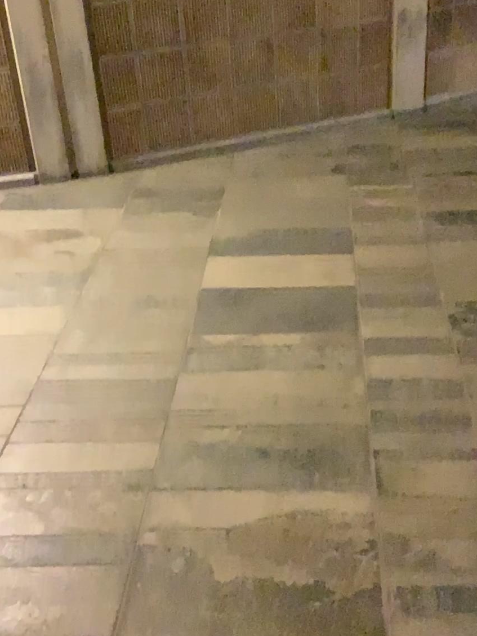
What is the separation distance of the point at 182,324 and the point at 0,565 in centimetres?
119

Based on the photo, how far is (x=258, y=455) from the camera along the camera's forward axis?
2.50 metres

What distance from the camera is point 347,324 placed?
311 cm

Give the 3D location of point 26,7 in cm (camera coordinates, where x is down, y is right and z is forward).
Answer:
(-142, -97, 415)

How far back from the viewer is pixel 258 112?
193 inches

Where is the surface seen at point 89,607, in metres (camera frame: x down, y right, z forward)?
(0.66, -0.34, 2.07)

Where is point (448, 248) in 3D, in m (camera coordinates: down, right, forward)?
(-0.28, 0.85, 3.58)

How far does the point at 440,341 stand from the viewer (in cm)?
296

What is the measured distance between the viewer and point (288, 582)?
208 cm

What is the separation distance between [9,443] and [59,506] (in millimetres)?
354

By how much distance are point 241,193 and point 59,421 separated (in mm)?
1870

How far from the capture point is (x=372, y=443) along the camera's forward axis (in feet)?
8.26

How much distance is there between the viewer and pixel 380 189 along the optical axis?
13.7 feet

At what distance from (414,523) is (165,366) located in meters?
1.06

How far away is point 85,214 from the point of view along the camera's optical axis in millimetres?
4145

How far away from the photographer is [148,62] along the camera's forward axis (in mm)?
4493
